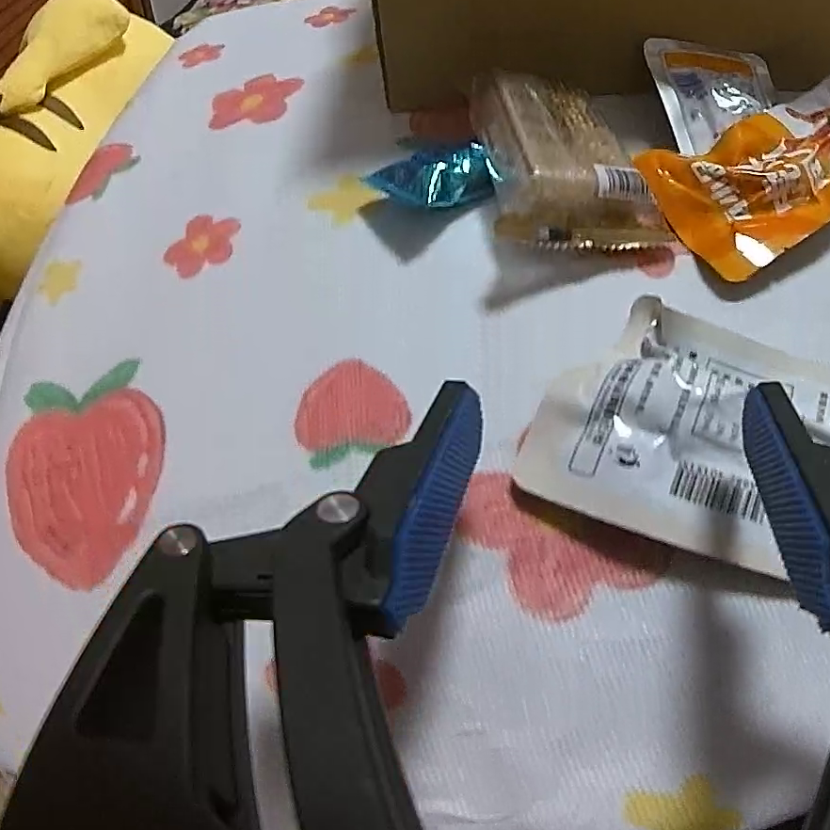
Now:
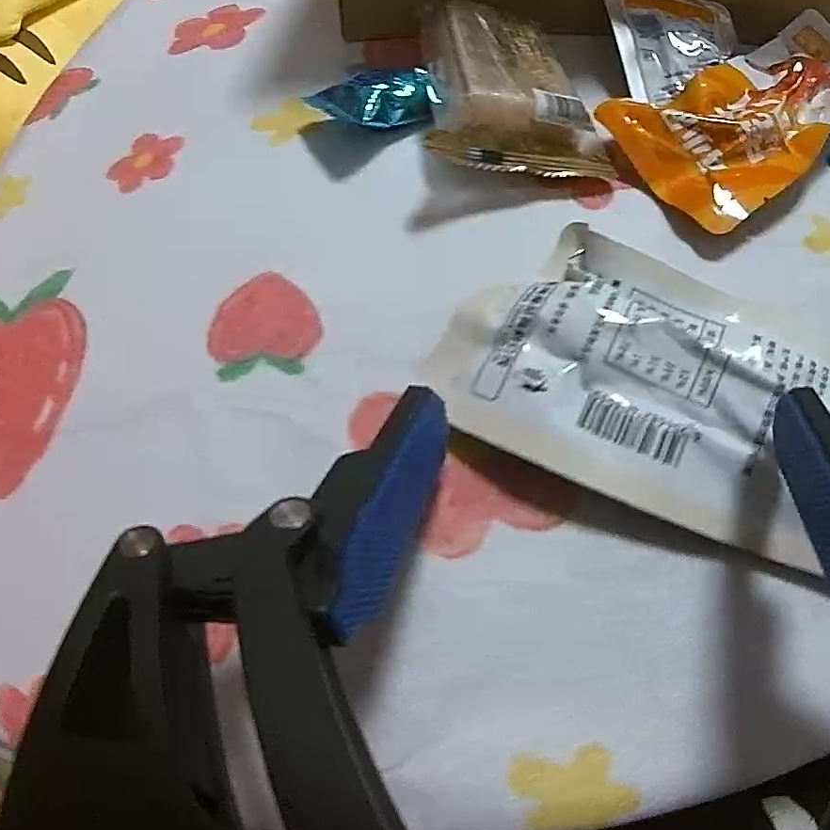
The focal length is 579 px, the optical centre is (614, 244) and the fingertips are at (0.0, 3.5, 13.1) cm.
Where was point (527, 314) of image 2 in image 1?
[616, 394]
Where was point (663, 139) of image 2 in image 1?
[693, 191]
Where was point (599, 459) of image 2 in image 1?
[686, 520]
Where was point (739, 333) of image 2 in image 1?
[807, 392]
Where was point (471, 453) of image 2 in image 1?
[569, 523]
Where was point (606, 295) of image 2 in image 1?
[687, 369]
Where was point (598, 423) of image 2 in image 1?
[688, 491]
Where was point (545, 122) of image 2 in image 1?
[608, 198]
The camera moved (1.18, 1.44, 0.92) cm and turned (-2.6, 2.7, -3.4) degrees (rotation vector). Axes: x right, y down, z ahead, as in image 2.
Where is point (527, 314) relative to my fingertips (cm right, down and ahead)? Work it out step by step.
Match in image 1: (616, 394)
Lens distortion: small
Without the rotation = (616, 394) rotated by (2.6, -2.7, 3.4) degrees = (581, 366)
Disparity in x = 581 - 527 = 54 px
Pixels from centre = 581 - 614 = -33 px
Depth = (focal length * move right - pixels from centre * move ahead) / disparity = (579 * 1.18 - (-33) * 0.92) / 54 = (683.22 - (-30.36)) / 54 = 713.58 / 54 = 13.2 cm
Right of the camera = (x - centre x) * depth / focal length = (527 - 614) * 13.2 / 579 = -2.0 cm
Down from the camera = (y - centre y) * depth / focal length = (314 - 244) * 13.2 / 579 = 1.6 cm
From the fingertips = (right, down, depth) - fingertips = (-2.0, 1.6, 13.2) - (0.0, 3.5, 13.1) = (-2.0, -1.9, 0.1) cm
Would the fingertips close on that exact spot? maybe
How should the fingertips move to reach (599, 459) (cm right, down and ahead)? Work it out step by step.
Match in image 1: (686, 520)
Lens distortion: too large to triangulate
Depth ≈ 11.9 cm
Right of the camera ≈ -0.3 cm
Down from the camera ≈ 4.7 cm
From the fingertips = (right, down, depth) - fingertips = (-0.3, 4.7, 11.9) - (0.0, 3.5, 13.1) = (-0.3, 1.2, -1.2) cm
Would the fingertips close on that exact spot? yes
